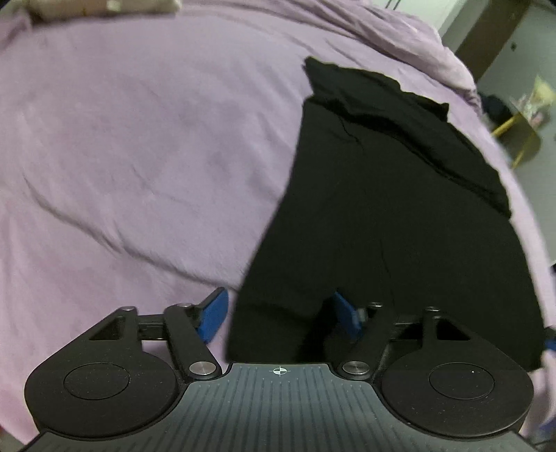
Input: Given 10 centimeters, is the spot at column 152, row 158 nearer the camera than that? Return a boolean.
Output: False
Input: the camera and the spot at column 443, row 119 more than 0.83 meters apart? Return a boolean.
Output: False
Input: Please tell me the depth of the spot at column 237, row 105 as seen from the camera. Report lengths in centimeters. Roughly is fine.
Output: 26 centimeters
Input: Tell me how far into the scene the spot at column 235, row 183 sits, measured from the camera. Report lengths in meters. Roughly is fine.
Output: 0.21 meters
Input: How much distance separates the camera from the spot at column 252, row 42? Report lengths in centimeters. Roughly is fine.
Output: 39 centimeters
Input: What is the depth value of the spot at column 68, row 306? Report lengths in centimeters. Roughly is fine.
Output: 12 centimeters
